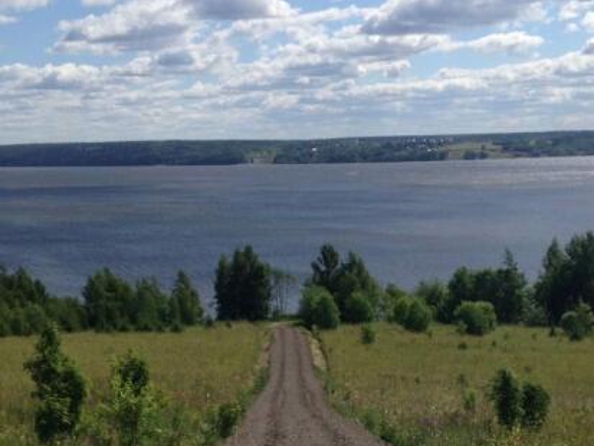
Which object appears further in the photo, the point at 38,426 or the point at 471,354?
the point at 471,354

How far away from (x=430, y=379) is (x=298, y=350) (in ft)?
50.2

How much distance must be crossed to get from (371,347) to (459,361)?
10275 millimetres

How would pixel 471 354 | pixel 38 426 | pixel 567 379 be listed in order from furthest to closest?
1. pixel 471 354
2. pixel 567 379
3. pixel 38 426

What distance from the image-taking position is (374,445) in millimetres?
21912

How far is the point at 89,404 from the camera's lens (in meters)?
32.6

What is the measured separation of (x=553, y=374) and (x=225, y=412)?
3139cm

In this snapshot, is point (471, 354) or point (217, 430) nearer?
point (217, 430)

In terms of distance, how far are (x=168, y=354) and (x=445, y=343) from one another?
78.2 feet

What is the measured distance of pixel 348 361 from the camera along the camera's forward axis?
54.7 meters

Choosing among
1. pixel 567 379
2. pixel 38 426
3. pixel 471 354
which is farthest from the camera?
pixel 471 354

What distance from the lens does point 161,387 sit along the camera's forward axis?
37.5 metres

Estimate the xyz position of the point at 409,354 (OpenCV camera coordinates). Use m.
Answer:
(7.39, 8.67, 60.69)

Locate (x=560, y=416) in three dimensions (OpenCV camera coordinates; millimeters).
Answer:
(9329, 6850, 32266)

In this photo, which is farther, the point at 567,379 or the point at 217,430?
the point at 567,379

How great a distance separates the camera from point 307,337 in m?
70.8

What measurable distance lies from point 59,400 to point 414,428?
31.3 ft

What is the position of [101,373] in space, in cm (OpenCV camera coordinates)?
(-964, 745, 4620)

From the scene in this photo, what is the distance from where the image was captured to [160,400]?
2600 cm

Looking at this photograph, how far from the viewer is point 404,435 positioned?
2343cm

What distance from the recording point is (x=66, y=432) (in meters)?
23.9

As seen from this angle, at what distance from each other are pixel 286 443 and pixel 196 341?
4724cm

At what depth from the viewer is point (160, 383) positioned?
133 feet
